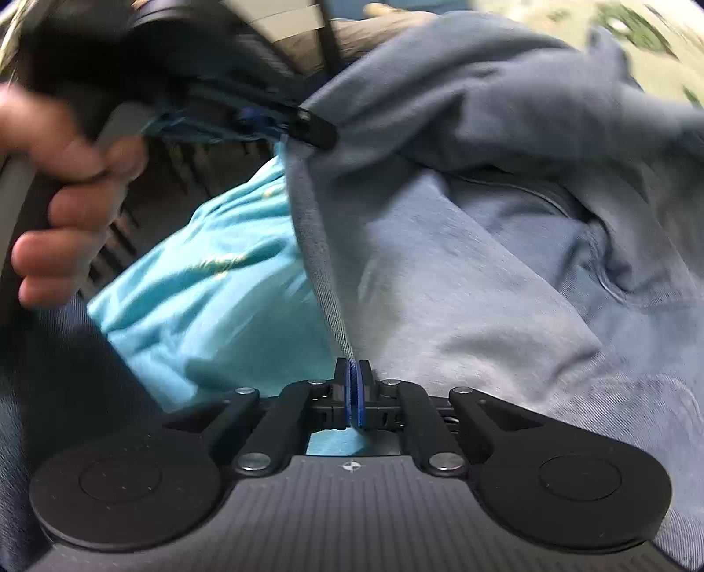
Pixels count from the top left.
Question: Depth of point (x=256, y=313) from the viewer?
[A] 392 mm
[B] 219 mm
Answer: [B] 219 mm

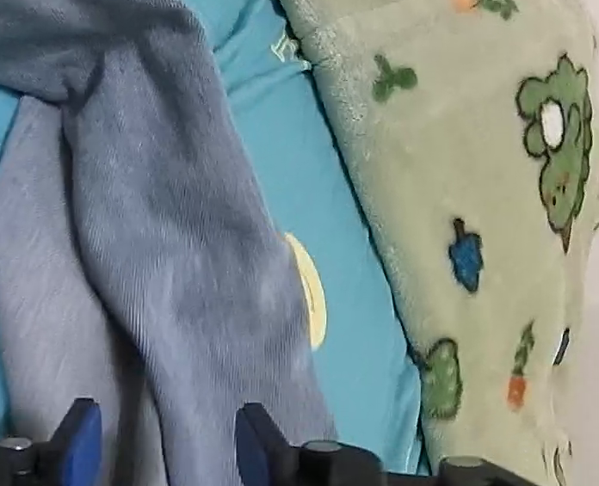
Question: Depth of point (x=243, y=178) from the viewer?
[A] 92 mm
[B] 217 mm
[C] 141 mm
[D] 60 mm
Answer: [B] 217 mm

